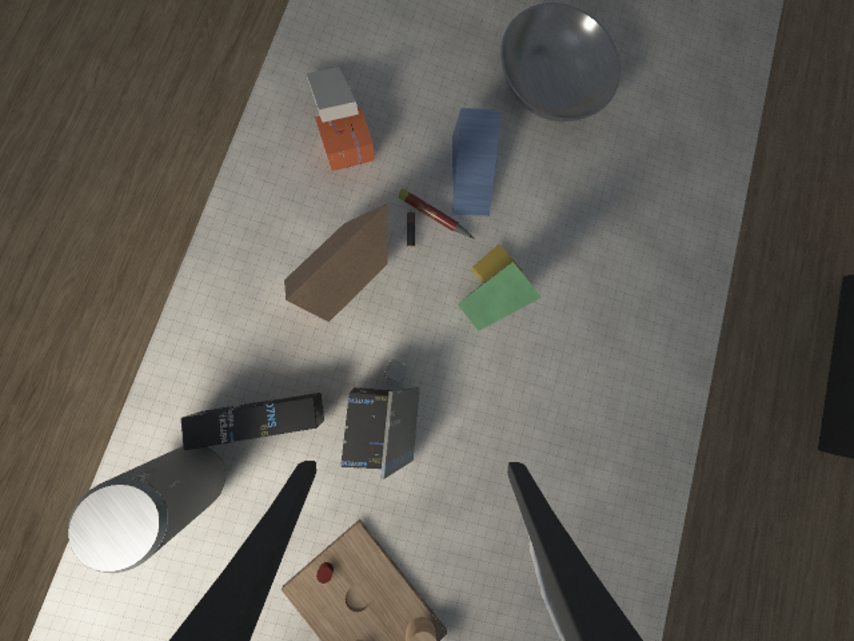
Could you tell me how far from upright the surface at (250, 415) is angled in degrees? 90°
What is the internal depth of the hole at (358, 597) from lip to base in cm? 0.5 cm
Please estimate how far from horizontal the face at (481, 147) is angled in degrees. 27°
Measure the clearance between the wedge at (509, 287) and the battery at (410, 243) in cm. 9.1 cm
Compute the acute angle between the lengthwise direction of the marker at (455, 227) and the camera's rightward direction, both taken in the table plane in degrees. 30°
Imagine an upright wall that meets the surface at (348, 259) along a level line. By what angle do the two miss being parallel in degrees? 0°
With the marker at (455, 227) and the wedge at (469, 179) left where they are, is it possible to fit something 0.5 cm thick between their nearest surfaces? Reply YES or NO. YES
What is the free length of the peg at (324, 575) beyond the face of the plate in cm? 0.9 cm
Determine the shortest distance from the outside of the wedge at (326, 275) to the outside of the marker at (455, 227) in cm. 7.1 cm
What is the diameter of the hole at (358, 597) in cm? 3.0 cm
